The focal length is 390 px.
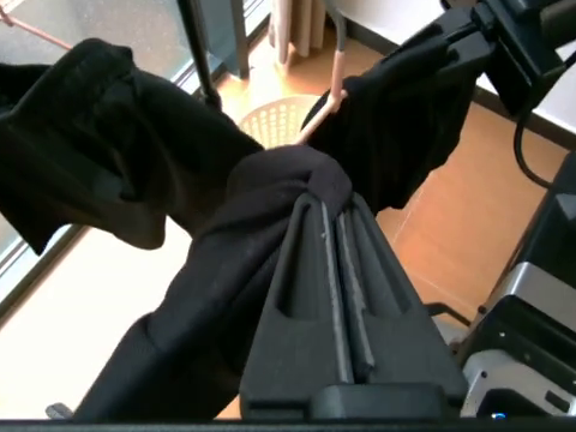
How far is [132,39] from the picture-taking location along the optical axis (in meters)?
1.146

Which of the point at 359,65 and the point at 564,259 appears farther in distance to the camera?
the point at 359,65

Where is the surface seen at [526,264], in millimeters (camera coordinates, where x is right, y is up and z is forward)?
(308, -63, 484)

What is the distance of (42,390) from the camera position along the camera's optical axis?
1260 mm

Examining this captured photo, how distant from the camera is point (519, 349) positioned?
467 mm

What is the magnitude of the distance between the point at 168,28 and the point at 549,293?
1.258 m

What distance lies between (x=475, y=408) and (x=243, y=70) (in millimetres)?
1519

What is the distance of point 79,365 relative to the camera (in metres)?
1.288

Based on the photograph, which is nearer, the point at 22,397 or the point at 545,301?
the point at 545,301

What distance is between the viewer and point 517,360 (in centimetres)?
45.9

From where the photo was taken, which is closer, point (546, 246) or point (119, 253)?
point (546, 246)

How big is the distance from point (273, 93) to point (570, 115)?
3.930 ft

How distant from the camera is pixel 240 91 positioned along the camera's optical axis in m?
1.675

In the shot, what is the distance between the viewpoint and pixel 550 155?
5.180 feet

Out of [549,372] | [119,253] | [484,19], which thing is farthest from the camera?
[119,253]

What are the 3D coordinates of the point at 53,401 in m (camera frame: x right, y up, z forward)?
(-0.753, -0.597, 1.246)

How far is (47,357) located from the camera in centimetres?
130.1

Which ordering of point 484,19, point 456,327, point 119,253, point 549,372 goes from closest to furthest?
point 484,19 → point 549,372 → point 456,327 → point 119,253

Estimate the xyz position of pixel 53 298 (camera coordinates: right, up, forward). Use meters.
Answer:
(-0.829, -0.291, 1.377)

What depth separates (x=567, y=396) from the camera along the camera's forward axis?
0.436m

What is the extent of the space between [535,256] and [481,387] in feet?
0.605

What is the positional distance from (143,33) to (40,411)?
1214 millimetres

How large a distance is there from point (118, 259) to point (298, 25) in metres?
1.144
